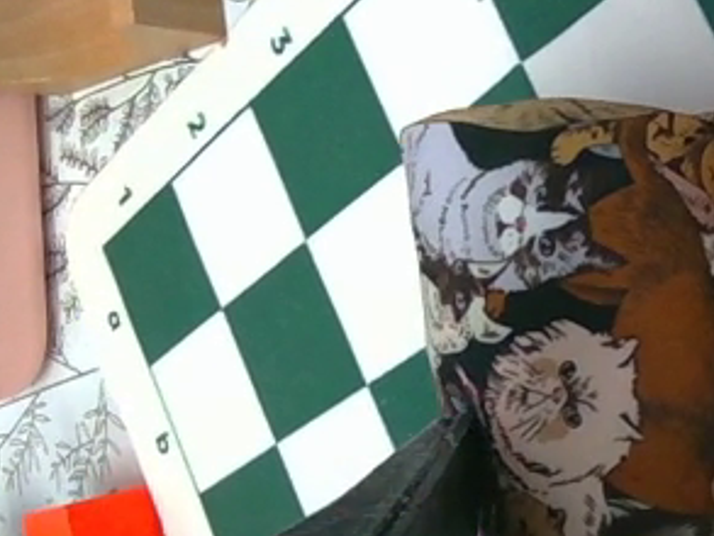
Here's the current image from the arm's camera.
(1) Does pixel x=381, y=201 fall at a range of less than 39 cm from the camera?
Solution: Yes.
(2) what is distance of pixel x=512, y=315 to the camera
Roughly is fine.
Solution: Pixel x=512, y=315 sits about 12 cm away.
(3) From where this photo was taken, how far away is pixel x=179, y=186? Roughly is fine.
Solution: I'd estimate 29 cm.
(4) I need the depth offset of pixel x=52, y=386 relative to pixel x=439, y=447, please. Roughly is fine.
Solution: 22 cm farther.
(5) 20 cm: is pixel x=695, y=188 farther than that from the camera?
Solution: No.
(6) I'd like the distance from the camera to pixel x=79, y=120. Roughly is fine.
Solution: About 32 cm.
